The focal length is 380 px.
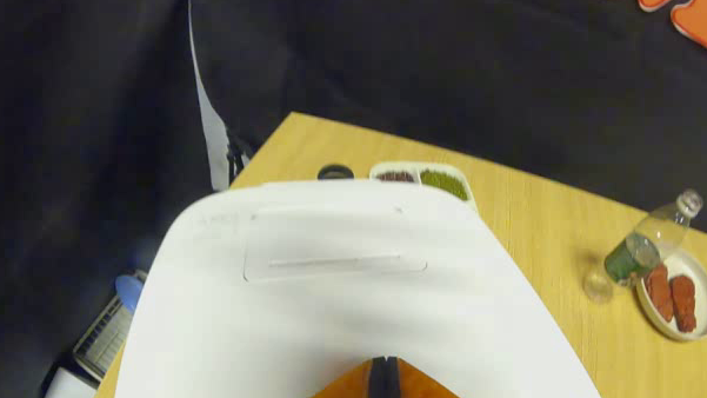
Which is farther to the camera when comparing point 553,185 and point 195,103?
point 195,103

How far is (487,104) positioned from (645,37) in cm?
32.1

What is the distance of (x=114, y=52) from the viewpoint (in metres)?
0.582

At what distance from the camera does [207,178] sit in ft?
3.695

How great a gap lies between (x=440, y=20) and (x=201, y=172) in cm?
83.2

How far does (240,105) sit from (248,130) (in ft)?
0.304

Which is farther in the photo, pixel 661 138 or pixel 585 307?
pixel 661 138

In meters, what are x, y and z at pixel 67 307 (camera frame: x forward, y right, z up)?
(0.650, -0.669, -0.269)

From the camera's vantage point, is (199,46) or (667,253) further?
(199,46)

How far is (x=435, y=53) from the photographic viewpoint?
0.605 metres

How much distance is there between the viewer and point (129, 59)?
63.0cm

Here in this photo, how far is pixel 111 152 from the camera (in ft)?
2.250

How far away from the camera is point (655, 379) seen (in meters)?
0.321

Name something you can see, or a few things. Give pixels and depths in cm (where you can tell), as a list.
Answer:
- wooden table [611,356]: 35.8 cm
- rice cooker [334,317]

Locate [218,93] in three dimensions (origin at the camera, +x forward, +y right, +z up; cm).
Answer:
(92.7, -36.4, 32.1)

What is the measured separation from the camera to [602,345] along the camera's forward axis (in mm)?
371

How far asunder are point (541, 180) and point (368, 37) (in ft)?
1.437

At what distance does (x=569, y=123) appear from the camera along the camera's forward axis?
1.888 feet
